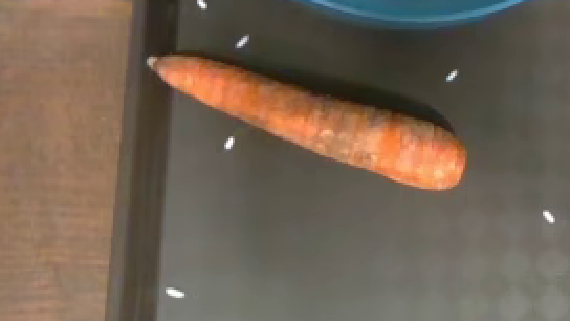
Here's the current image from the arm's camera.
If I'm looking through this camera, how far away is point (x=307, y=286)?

28.0 cm or so.

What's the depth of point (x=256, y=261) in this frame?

Approximately 28.3 cm.

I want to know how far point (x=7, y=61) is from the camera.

30.6 cm.

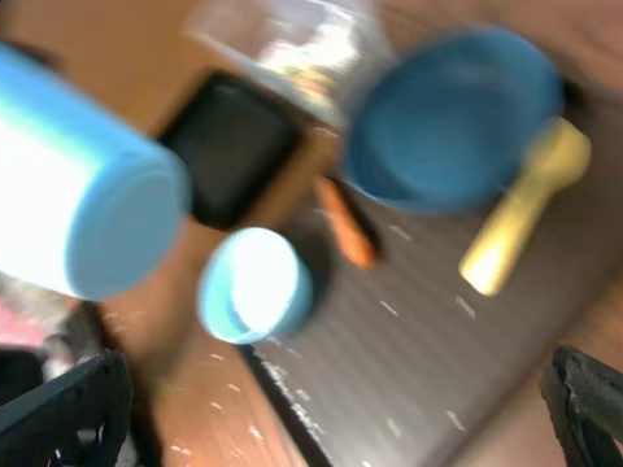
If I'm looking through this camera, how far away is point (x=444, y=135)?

43.0 cm or so.

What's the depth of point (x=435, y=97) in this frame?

Approximately 44.7 cm.

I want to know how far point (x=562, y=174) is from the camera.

34.3 cm.

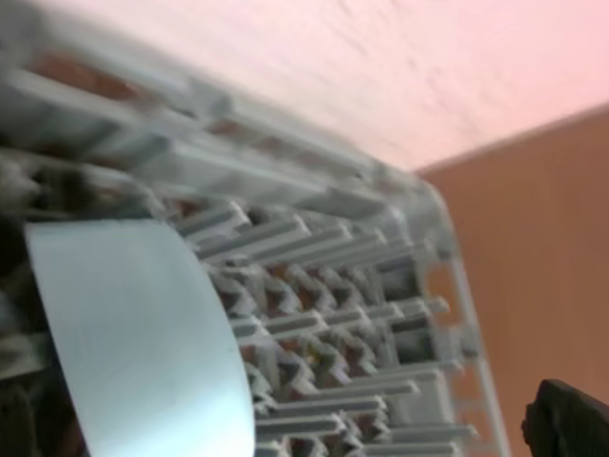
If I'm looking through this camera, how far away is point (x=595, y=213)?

57.9 cm or so.

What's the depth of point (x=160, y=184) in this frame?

Approximately 29.2 cm.

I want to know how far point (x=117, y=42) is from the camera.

18.9 cm.

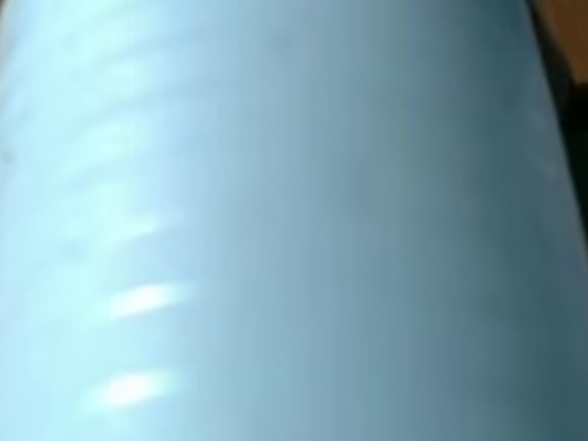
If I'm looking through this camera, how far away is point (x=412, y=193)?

7.5 cm or so.

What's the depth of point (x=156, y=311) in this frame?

Approximately 6.9 cm.

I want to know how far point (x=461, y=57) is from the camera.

8.5 cm.

